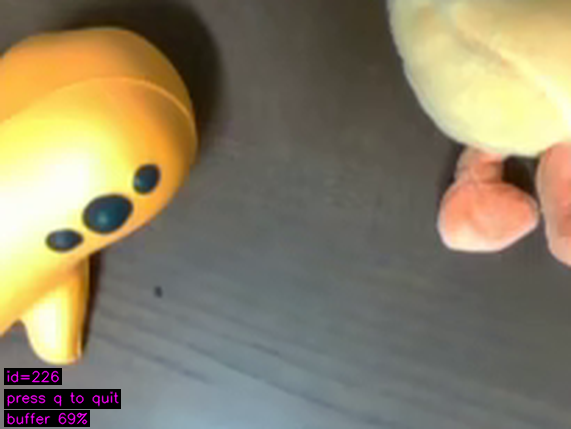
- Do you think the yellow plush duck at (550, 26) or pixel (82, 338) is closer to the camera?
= yellow plush duck at (550, 26)
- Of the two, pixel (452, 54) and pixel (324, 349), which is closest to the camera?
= pixel (452, 54)
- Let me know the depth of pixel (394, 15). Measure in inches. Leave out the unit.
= 9.9
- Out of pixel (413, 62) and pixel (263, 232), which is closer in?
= pixel (413, 62)
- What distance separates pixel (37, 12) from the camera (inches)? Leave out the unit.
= 12.4
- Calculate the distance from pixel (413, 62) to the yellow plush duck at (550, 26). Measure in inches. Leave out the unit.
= 1.5
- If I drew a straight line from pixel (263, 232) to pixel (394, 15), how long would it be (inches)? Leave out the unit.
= 3.7
